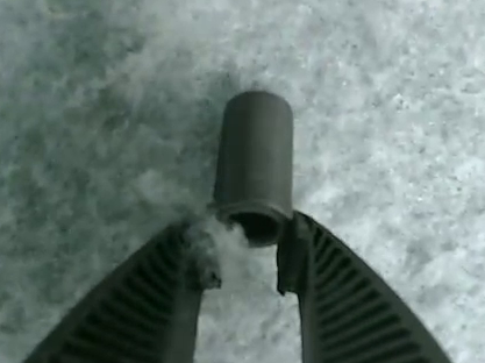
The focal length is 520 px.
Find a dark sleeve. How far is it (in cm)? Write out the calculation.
Pixel: (255, 156)
Opposite edges: (252, 91), (252, 246)
Size in the image = 246 − 91 = 155 px
Actual size ≈ 3.6 cm
Distance from the camera = focal length × actual size / size in the image = 520 × 3.6 / 155 = 12.1 cm
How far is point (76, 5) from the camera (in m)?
0.14
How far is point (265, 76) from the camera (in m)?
0.14
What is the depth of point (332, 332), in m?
0.09
